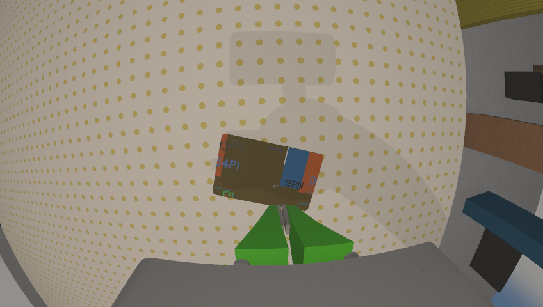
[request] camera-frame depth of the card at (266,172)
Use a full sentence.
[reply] From the viewpoint of this photo, the card at (266,172) is 7.1 inches away.
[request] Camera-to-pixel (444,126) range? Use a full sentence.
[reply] Pixel (444,126) has a depth from the camera of 7.1 inches.
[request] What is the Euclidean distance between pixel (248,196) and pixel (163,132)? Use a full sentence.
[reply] The distance separating pixel (248,196) and pixel (163,132) is roughly 3.6 inches.
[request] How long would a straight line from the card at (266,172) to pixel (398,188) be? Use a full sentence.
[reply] Measured in 3D, the distance from the card at (266,172) to pixel (398,188) is 5.4 inches.
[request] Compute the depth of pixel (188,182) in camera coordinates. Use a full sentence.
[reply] From the viewpoint of this photo, pixel (188,182) is 7.0 inches away.
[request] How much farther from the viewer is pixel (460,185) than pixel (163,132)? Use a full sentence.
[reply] The difference in camera distance, pixel (460,185) minus pixel (163,132), is 39.9 inches.
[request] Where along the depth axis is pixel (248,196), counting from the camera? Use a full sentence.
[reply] Pixel (248,196) is at a depth of 7.2 inches.
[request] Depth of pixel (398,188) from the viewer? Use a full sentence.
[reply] The distance from the camera to pixel (398,188) comes out to 7.6 inches.
